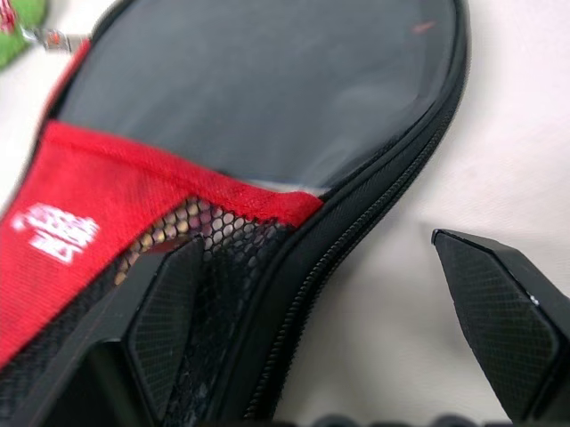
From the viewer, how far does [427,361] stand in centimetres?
9.4

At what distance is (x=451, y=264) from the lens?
0.091m

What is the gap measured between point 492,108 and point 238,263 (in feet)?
0.322

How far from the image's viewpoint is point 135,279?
0.070 meters

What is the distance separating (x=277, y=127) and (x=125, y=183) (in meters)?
0.057

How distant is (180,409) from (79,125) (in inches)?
5.53

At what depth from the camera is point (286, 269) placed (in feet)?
0.302

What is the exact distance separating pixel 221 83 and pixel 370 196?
80 millimetres

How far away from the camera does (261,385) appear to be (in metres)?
0.086

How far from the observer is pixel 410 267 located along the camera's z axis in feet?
0.344

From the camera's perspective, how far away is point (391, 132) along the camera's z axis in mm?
113

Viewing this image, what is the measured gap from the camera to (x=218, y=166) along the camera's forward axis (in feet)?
0.410

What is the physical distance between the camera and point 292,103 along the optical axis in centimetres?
12.8

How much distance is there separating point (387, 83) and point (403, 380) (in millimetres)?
94

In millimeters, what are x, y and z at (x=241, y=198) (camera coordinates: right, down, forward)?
(-12, -4, 106)

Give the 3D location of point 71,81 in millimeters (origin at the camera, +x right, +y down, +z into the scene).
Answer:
(-112, -71, 186)

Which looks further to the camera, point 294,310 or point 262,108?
point 262,108

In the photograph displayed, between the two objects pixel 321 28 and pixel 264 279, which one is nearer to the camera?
pixel 264 279

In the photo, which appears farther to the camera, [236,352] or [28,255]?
[28,255]

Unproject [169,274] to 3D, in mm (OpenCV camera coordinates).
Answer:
(-24, 13, 75)

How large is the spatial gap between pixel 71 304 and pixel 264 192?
71 millimetres
